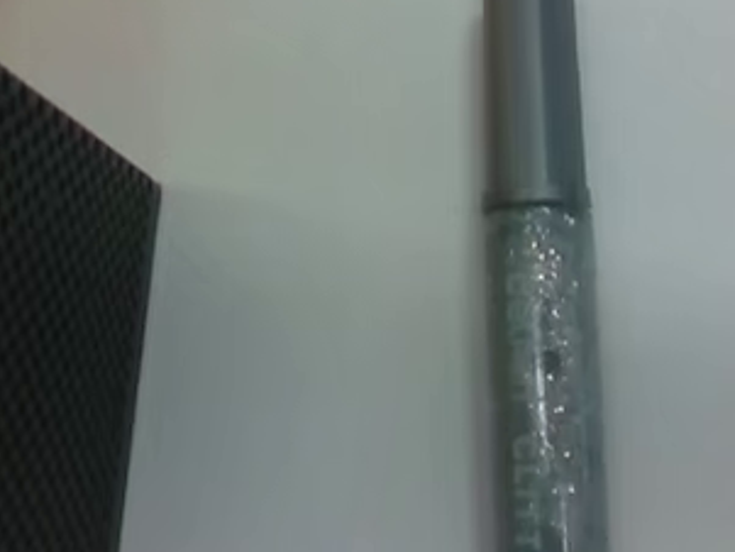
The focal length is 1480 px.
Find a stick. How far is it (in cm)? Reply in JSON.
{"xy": [543, 411], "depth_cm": 18.9}
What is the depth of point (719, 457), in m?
0.191
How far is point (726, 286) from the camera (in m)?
0.194
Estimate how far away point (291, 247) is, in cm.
20.6
